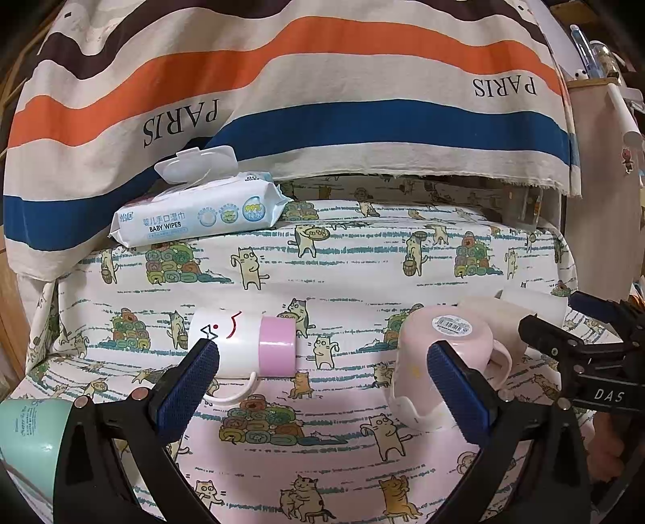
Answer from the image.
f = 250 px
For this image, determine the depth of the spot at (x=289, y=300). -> 29.4 centimeters
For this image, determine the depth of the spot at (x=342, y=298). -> 29.6 centimeters
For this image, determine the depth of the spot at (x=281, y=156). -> 32.4 centimeters
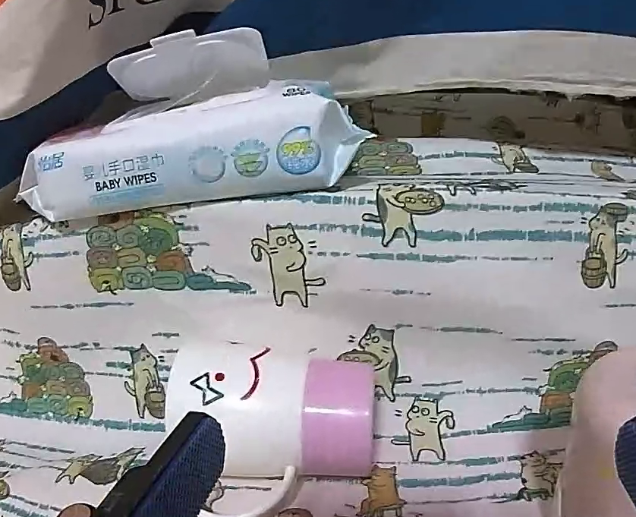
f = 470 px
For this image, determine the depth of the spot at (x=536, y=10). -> 27.2 centimeters
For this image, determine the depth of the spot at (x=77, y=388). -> 31.4 centimeters
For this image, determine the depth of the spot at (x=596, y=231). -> 25.6 centimeters
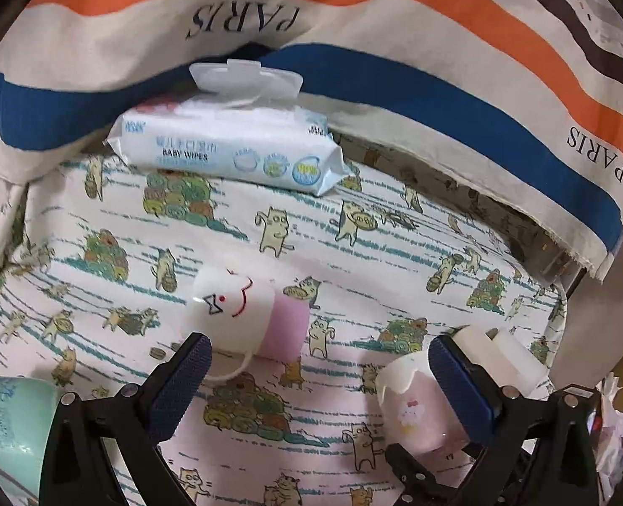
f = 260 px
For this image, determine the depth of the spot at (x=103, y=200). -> 20.1 centimeters
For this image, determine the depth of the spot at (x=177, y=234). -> 23.8 centimeters
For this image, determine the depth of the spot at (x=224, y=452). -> 15.1 centimeters
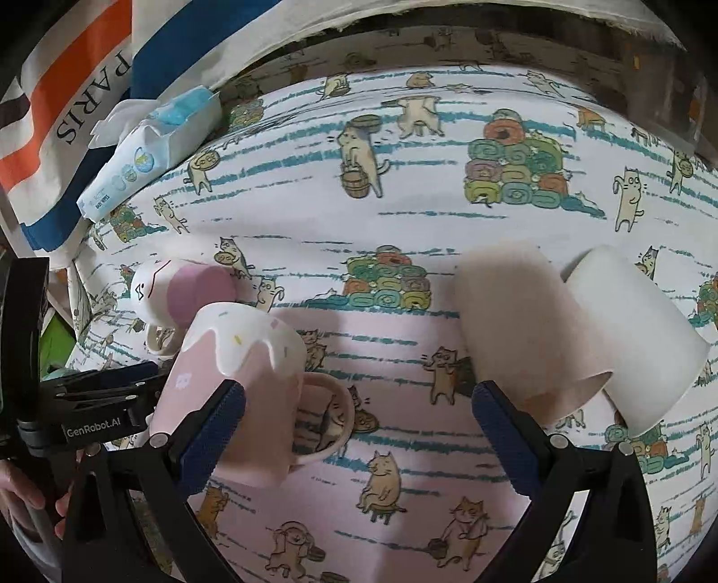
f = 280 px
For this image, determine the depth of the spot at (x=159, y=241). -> 25.6 centimeters
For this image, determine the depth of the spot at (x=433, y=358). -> 19.0 centimeters
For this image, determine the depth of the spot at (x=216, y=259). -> 26.0 centimeters
